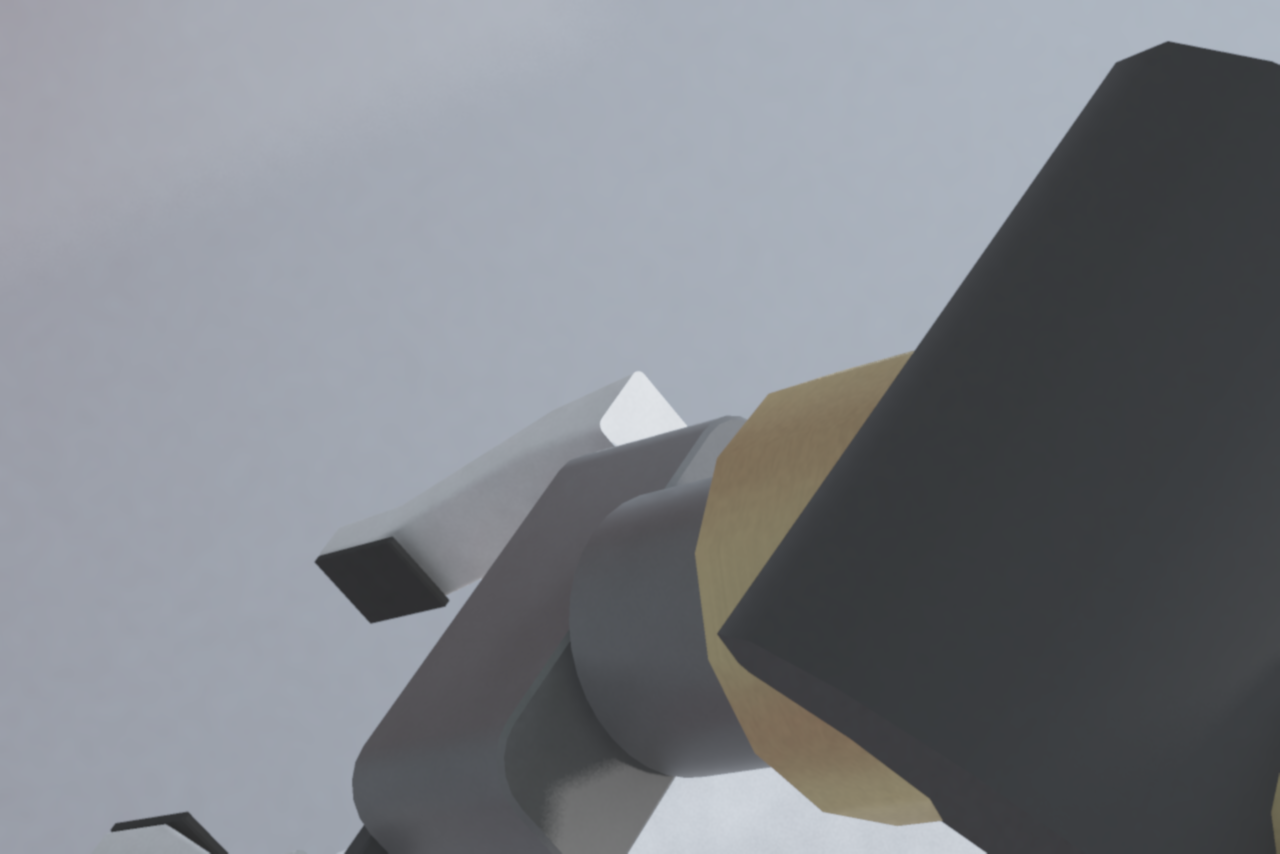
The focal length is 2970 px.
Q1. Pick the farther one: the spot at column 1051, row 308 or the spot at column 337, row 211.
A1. spot at column 337, row 211

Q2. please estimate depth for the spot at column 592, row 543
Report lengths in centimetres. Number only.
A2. 52.2

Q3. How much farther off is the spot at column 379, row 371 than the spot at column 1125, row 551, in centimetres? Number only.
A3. 126.4

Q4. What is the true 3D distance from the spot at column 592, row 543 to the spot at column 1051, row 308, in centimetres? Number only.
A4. 12.8

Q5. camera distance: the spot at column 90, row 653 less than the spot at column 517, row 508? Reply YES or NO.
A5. NO

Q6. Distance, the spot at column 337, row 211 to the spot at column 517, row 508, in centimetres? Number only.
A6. 106.5

